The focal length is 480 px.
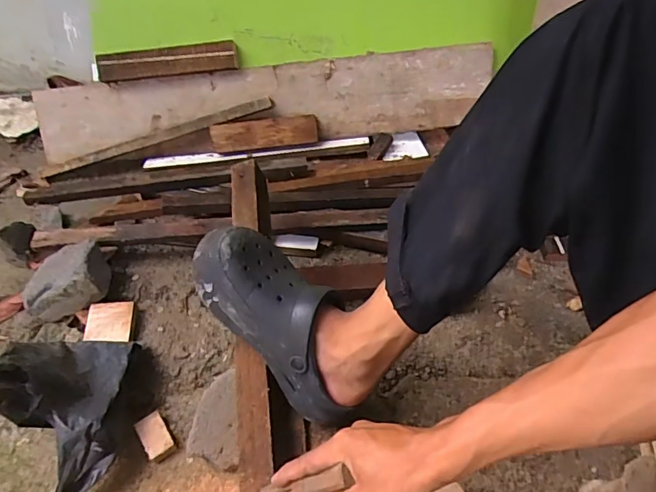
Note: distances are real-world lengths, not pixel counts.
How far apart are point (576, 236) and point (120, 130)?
964mm

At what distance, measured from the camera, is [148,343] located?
2.678 feet

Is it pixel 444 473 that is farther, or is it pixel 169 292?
pixel 169 292

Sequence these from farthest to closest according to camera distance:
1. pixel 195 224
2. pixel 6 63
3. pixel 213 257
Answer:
pixel 6 63 > pixel 195 224 > pixel 213 257

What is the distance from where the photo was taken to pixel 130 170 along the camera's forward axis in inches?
42.49

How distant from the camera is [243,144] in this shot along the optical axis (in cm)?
102.7

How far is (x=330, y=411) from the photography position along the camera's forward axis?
0.563 meters

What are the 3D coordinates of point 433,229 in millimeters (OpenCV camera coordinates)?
(104, -16, 470)

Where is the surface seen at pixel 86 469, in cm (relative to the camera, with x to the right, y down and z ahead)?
(-32.5, 30.1, 64.3)

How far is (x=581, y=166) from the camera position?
389 millimetres

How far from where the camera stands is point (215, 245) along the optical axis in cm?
53.5

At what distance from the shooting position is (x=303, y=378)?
54.8 cm

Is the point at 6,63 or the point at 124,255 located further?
the point at 6,63

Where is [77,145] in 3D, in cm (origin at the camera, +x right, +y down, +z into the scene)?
(-55.6, -22.4, 105.9)

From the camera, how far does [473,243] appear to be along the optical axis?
44.7 centimetres

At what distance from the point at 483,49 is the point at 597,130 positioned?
734 mm

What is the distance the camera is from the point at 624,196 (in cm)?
38.8

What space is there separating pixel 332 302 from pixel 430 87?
0.655m

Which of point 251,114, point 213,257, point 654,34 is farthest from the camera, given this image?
point 251,114

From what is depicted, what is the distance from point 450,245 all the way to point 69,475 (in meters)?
0.556

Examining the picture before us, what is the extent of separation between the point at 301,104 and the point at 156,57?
0.310 m

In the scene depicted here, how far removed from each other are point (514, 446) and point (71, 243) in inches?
31.25

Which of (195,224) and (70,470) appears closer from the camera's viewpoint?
(70,470)
